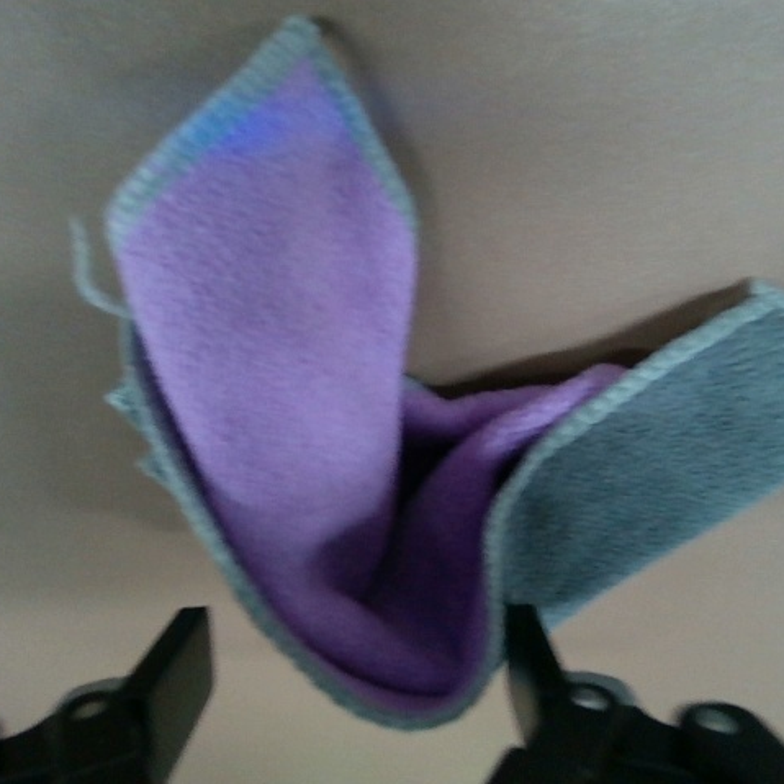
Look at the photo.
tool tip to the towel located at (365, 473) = 4.6 cm
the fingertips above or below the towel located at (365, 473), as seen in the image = below
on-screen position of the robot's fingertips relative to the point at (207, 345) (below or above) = below
